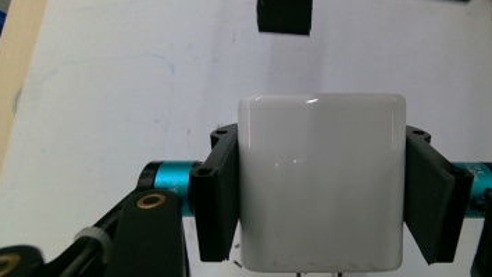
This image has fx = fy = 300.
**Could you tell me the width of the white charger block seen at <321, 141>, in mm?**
43 mm.

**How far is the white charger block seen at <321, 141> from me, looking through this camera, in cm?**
7.7 cm.

